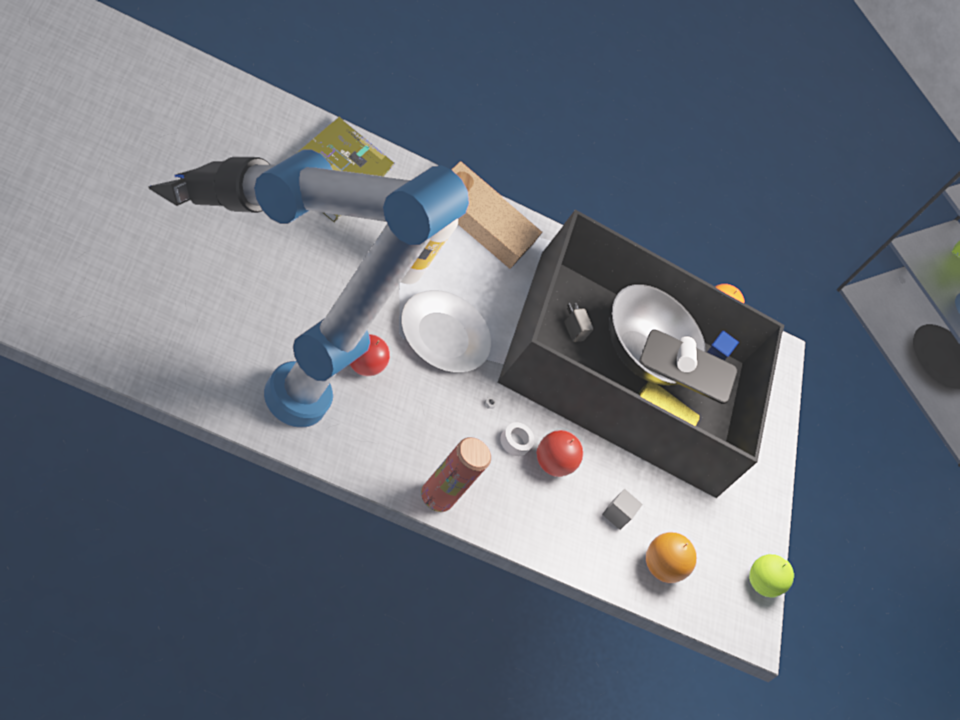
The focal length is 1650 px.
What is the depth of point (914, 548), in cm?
403.0
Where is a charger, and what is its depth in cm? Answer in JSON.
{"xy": [578, 324], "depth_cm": 264.1}
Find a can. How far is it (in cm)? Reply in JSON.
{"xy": [456, 474], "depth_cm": 229.1}
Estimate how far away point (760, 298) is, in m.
4.281
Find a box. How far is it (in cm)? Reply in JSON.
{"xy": [496, 222], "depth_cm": 268.6}
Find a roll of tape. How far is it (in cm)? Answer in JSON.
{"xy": [522, 433], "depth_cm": 250.6}
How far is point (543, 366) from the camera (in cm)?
249.6
